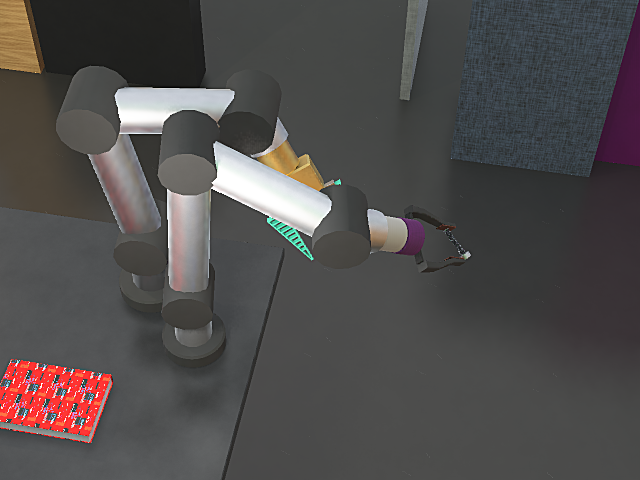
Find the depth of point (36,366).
1.99 m

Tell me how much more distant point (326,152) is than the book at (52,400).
1.66 m

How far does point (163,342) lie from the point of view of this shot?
2.03 m

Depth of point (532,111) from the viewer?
3.37 m

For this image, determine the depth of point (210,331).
2.02 m

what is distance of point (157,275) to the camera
2.07 m

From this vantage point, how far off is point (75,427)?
1.91 m

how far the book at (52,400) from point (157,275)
0.31 m

